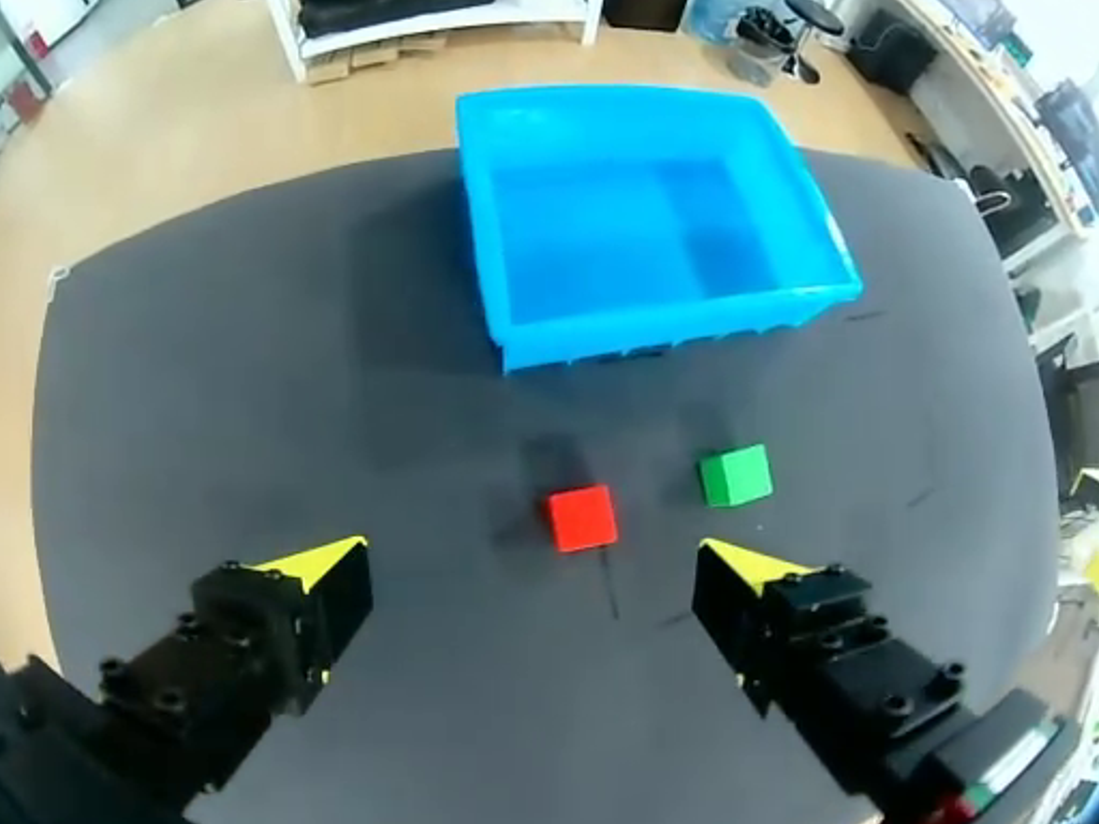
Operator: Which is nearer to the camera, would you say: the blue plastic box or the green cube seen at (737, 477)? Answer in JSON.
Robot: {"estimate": "green cube"}
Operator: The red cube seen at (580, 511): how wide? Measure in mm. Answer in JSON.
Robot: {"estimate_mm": 30}
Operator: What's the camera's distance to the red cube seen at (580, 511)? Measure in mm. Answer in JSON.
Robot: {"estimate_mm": 217}
